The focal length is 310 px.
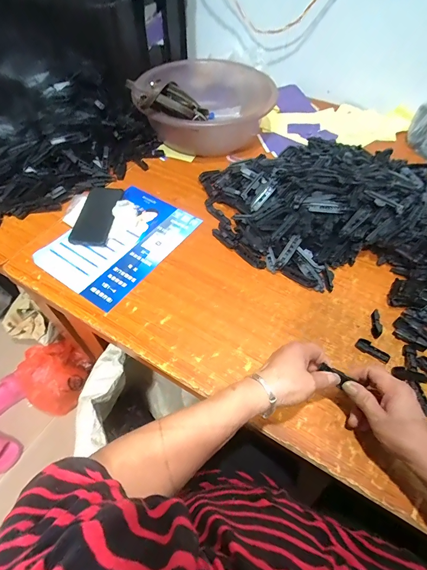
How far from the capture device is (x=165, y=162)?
2.630 feet

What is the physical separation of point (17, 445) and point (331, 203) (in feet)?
3.495

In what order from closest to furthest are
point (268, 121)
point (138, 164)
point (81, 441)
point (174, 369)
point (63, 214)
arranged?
point (174, 369)
point (81, 441)
point (63, 214)
point (138, 164)
point (268, 121)

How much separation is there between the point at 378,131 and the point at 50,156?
3.040 feet

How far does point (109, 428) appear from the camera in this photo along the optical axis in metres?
0.821

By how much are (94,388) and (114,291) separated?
0.204 metres

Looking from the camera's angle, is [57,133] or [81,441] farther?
[57,133]

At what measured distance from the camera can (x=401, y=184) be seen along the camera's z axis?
64.5 centimetres

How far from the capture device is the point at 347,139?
1.018m

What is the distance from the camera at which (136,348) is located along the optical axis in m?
0.493

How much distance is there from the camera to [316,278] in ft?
1.857

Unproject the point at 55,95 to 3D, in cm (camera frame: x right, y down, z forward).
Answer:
(-36.7, -43.7, 71.9)

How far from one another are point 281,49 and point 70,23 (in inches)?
24.08

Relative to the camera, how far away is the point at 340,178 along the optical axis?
613 mm

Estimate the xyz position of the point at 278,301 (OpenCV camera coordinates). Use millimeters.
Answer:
(117, 29, 554)

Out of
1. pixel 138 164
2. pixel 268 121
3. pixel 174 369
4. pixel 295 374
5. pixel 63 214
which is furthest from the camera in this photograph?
pixel 268 121

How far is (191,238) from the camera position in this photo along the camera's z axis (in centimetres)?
64.7

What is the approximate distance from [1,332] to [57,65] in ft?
2.958

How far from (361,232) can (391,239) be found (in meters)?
0.053

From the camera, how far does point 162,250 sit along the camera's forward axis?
2.046ft

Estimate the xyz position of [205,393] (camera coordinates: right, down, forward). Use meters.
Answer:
(-0.012, 0.159, 0.454)

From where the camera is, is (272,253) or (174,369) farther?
(272,253)

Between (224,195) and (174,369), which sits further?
(224,195)
